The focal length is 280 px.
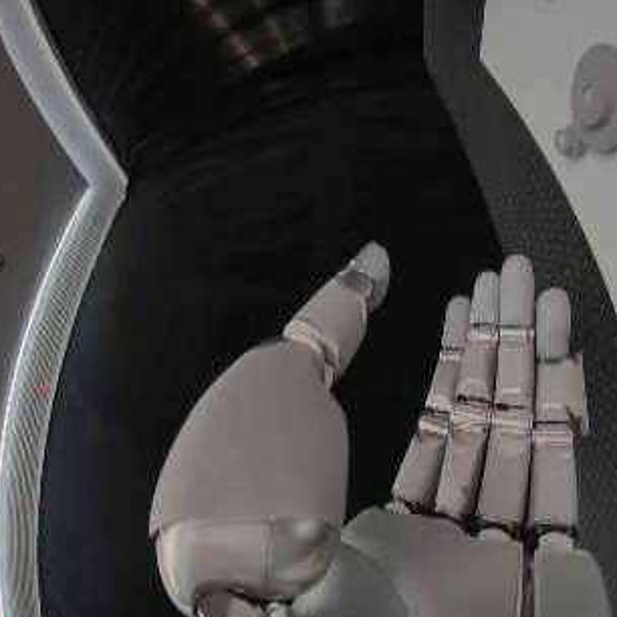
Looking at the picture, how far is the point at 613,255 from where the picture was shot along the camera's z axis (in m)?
0.109

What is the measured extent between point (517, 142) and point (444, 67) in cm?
31.7

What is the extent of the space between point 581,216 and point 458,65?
1.156 ft

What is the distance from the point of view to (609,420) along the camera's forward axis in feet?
0.370

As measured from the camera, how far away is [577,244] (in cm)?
15.1

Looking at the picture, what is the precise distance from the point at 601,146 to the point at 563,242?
91 mm

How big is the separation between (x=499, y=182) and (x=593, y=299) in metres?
0.205

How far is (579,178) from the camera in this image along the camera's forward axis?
0.447ft

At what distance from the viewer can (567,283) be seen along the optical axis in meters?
0.169

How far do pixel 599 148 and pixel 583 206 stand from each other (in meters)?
0.047

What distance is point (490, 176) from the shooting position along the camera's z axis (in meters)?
0.315

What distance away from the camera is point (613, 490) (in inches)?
3.86

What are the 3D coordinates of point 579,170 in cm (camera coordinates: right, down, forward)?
(19.5, -9.6, 13.4)

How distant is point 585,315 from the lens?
14.6cm

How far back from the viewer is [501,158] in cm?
27.4

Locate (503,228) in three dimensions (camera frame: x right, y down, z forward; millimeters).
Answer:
(246, -92, 297)

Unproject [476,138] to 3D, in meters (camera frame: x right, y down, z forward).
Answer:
(0.239, -0.218, 0.342)

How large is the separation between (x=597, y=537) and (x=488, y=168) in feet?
1.245
